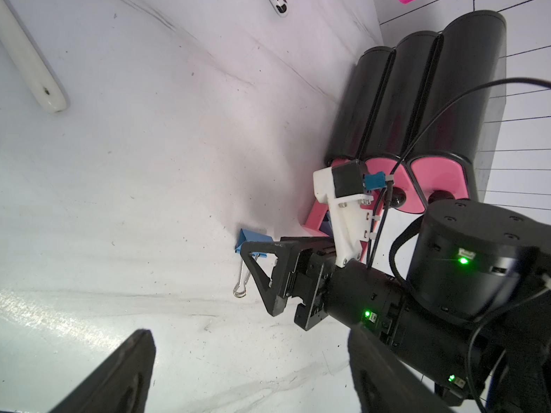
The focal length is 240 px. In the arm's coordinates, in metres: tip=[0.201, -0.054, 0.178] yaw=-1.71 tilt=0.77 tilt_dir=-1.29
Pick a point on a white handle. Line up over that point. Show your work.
White handle: at (19, 54)
Spot straight below the gripper: (123, 237)
Gap right in the image ≈ -0.054 m
Gap up in the image ≈ 0.131 m
Image right, in the arm's axes = (cos(yaw), sin(yaw)) = (cos(-1.71), sin(-1.71)) = (-0.139, -0.990)
Image up, in the arm's axes = (-sin(yaw), cos(yaw)) = (0.990, -0.139)
Move = gap right × image right + gap up × image up = -0.054 × (-0.139, -0.990) + 0.131 × (0.990, -0.139) = (0.137, 0.035) m
Target = tip + move = (0.201, -0.054) + (0.137, 0.035) = (0.338, -0.019) m
Distance to move = √(0.137² + 0.035²) = 0.141 m
Lined up before the move (within 0.02 m)? 0.141 ≥ 0.02, so no
